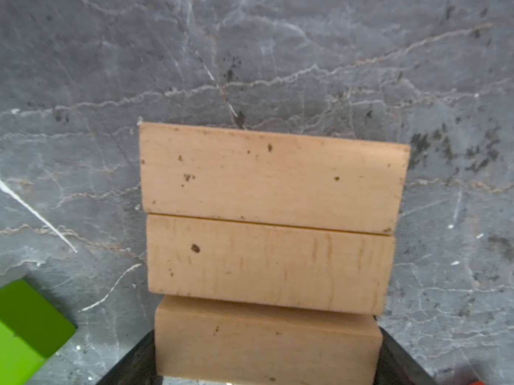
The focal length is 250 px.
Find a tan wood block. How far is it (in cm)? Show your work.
Location: (213, 173)
Endpoints: (141, 166), (402, 190)
Apparent size = √((402 − 141)² + (190 − 166)²) = 262 px
True size ≈ 7.4 cm
Distance from the camera = focal length × true size ÷ apparent size = 250 × 7.4 ÷ 262 = 7.1 cm
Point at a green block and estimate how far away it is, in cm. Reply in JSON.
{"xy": [11, 331], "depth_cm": 8.5}
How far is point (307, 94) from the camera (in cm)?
7.8
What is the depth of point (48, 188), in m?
0.09
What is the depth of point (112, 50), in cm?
7.8
